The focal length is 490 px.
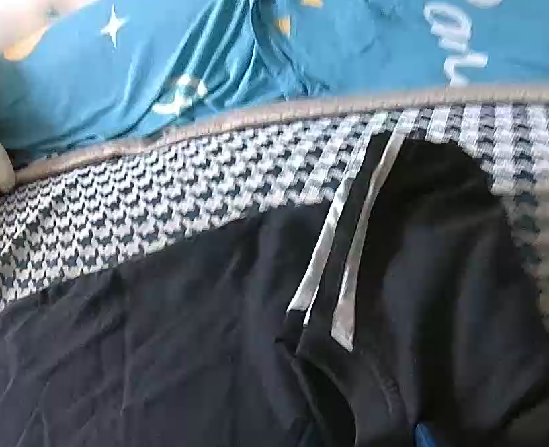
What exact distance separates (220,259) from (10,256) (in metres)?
0.258

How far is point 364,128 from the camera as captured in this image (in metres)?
0.374

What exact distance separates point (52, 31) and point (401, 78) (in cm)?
43.6

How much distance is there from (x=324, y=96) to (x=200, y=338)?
279 millimetres

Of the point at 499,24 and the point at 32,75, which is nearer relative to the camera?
the point at 499,24

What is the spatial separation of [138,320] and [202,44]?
30.5 cm

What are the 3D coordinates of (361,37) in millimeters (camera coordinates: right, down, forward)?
(69, -163, 410)

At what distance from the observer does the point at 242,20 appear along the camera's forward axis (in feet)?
1.466

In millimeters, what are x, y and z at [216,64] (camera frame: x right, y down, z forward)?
(-60, -155, 471)

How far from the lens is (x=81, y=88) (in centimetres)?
55.2

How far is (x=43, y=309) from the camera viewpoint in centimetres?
31.5

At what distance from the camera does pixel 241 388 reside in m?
0.192

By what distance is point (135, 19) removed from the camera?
49.9 cm

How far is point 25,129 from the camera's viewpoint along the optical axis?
1.991 feet

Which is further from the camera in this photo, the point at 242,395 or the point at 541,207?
the point at 541,207

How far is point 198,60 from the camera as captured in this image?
47.5 centimetres

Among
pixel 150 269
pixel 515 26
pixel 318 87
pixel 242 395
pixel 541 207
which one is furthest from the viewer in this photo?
pixel 318 87

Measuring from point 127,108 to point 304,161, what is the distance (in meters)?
0.266

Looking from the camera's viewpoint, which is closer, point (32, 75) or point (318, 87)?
point (318, 87)

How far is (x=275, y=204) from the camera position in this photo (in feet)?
1.065

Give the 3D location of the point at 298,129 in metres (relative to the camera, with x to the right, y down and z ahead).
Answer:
(0.018, -0.077, 0.409)

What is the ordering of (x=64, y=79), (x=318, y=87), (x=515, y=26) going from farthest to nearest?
(x=64, y=79)
(x=318, y=87)
(x=515, y=26)

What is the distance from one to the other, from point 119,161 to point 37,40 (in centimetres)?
24.9
